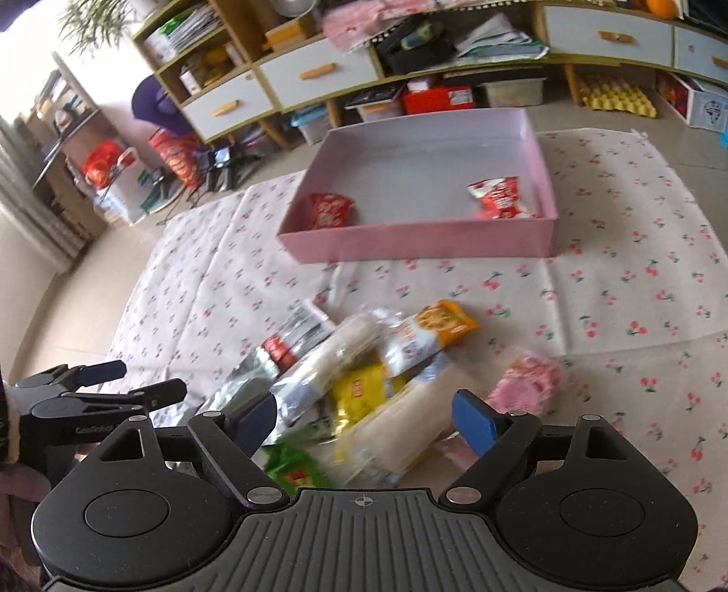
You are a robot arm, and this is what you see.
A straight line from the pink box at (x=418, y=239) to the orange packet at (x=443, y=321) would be 8 cm long.
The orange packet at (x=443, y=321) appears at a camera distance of 24 cm.
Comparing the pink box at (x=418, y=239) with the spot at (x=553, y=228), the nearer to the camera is the spot at (x=553, y=228).
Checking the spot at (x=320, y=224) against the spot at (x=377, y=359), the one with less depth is the spot at (x=377, y=359).
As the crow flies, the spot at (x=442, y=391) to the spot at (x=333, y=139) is 35 cm.
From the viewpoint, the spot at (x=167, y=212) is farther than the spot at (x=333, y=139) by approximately 100 cm.
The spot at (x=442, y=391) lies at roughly 21 cm from the camera.
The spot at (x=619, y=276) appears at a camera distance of 22 cm.
